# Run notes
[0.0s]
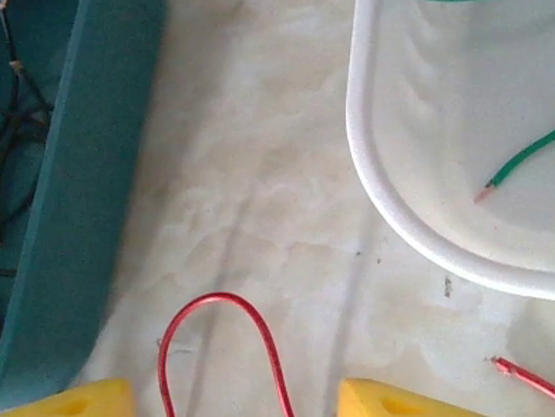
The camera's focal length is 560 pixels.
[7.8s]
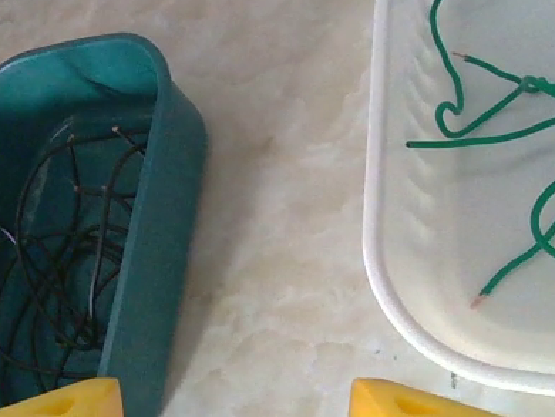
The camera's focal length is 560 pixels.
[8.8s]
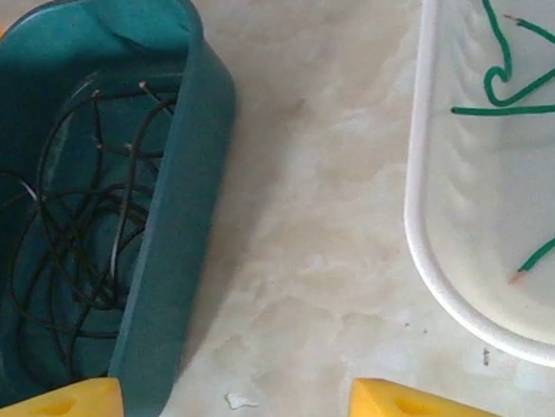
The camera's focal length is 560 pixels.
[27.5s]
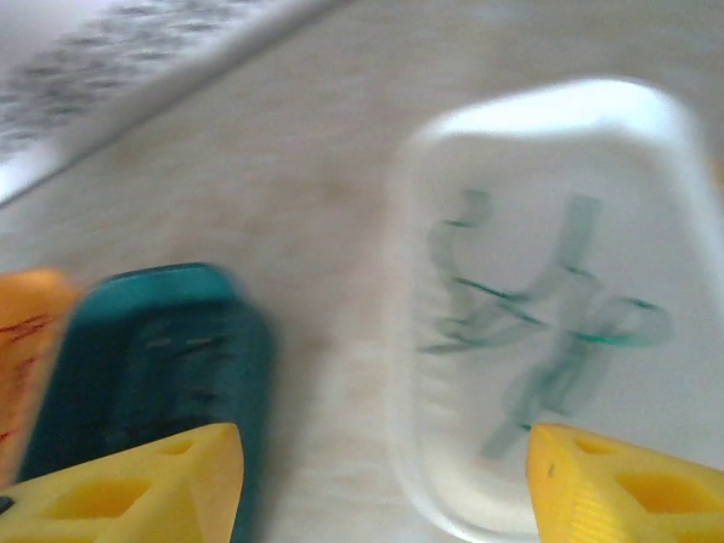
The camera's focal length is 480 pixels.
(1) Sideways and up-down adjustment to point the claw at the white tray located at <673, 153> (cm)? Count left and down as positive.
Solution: [-19.1, -0.5]
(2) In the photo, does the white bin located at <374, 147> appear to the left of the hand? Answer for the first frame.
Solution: No.
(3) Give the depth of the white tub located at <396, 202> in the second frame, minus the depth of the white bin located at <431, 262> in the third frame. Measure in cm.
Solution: 3.4
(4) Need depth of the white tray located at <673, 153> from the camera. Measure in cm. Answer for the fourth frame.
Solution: 30.9
